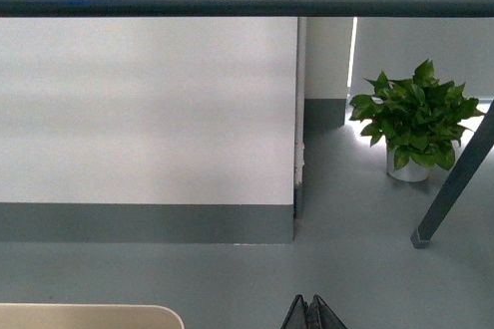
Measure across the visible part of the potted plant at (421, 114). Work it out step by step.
Actual size ≈ 28.4 cm
Opposite edges: (385, 140), (463, 85)
Size in the image = √((463 - 385)² + (140 - 85)²) = 95 px
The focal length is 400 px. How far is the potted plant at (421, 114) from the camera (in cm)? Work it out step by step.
Depth = focal length · actual size / size in the image = 400 · 28.4 / 95 = 119.6 cm
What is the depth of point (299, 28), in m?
0.79
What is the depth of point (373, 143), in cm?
130.4
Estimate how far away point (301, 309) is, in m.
0.09
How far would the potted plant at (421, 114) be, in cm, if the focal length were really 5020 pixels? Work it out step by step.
Depth = focal length · actual size / size in the image = 5020 · 28.4 / 95 = 1500.7 cm
